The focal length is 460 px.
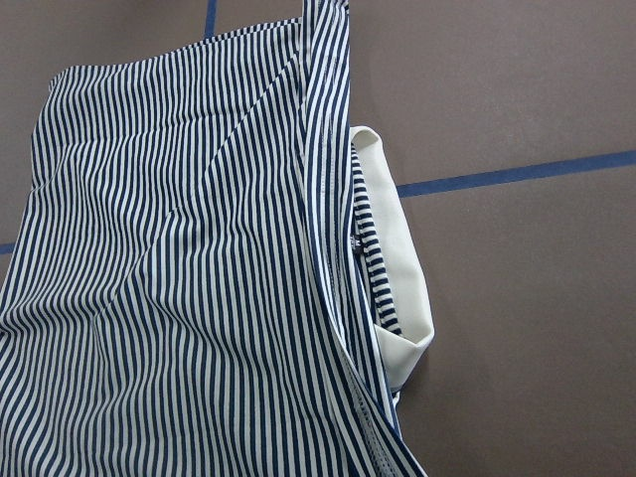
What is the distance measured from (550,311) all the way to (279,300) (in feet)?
0.53

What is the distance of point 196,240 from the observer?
0.34 meters

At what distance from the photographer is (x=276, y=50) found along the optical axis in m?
0.39

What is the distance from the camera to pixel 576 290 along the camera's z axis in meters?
0.26

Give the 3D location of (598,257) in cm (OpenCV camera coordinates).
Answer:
(16.3, 1.2, 26.7)

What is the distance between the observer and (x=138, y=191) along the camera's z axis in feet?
1.25

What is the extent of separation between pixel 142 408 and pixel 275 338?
3.87 inches

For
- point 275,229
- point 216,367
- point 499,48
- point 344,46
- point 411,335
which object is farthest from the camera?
point 344,46

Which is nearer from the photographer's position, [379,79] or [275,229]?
[275,229]

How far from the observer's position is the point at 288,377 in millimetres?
276

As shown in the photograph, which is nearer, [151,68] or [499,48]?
[499,48]

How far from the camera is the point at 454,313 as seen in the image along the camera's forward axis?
0.28 meters

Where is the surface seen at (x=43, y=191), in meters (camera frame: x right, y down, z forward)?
(-0.245, -0.041, 0.407)

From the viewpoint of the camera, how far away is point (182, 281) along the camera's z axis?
1.052ft

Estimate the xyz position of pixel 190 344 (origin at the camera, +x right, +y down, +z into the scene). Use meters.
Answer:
(-0.087, 0.072, 0.310)

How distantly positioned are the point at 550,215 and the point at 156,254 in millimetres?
266

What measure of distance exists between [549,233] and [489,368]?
0.09 metres

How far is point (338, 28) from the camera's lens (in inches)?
14.80

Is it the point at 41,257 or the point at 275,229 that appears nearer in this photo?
the point at 275,229

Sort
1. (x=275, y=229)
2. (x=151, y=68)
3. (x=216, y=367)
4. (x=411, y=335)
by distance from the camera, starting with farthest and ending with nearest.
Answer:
(x=151, y=68)
(x=275, y=229)
(x=216, y=367)
(x=411, y=335)

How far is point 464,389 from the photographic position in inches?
10.18

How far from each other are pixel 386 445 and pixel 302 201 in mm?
164

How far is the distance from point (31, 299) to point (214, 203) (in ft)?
0.52
